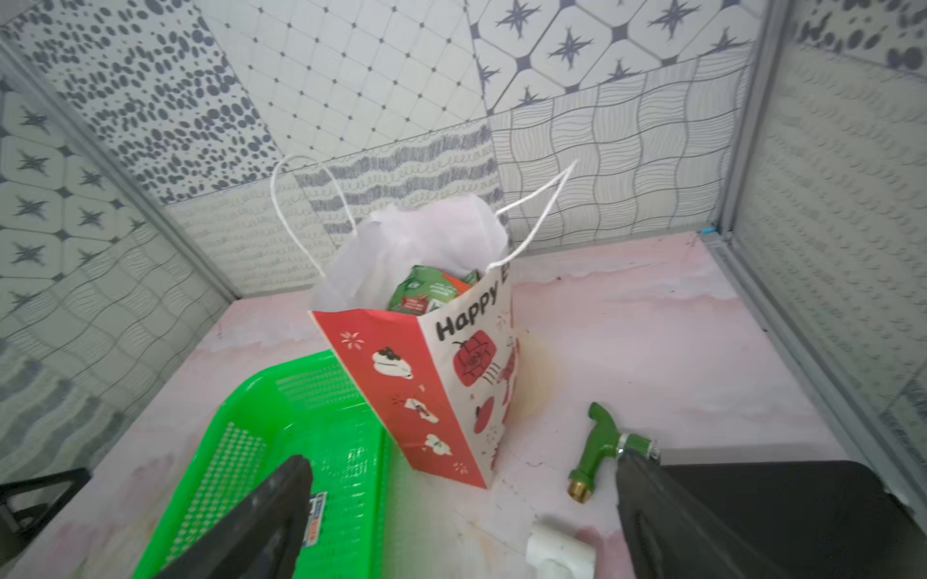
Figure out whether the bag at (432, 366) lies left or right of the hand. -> I'd say left.
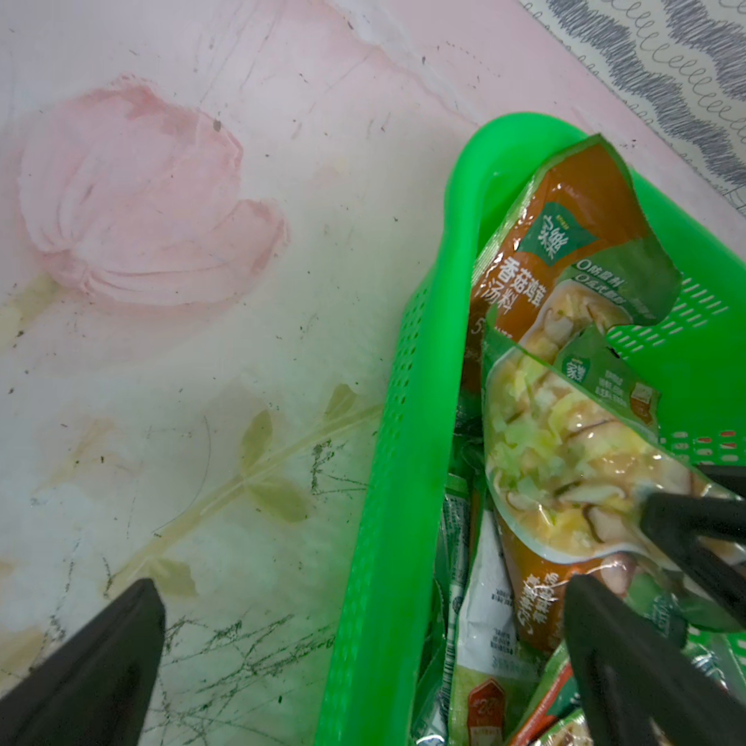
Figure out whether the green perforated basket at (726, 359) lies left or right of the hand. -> I'd say right.
